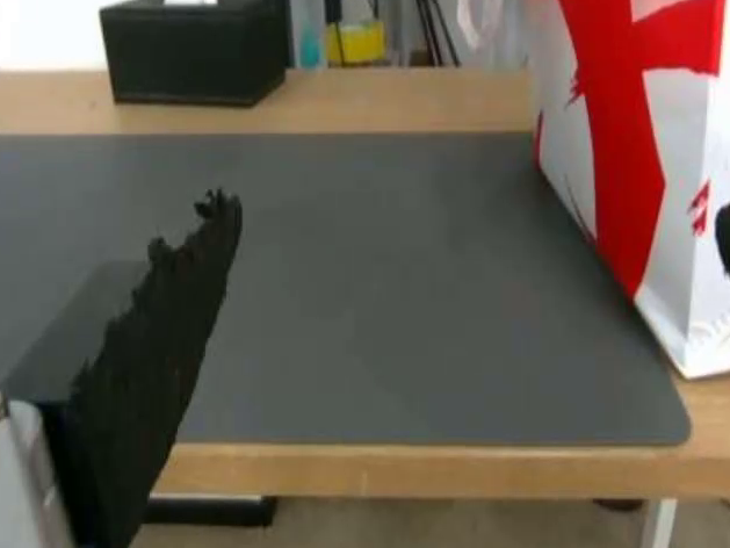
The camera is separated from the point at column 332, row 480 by 31.3 cm.
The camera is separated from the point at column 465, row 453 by 29.7 cm.
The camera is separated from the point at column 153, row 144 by 65.5 cm.
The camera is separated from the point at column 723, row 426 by 28.8 cm.
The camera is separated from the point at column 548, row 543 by 124.1 cm.
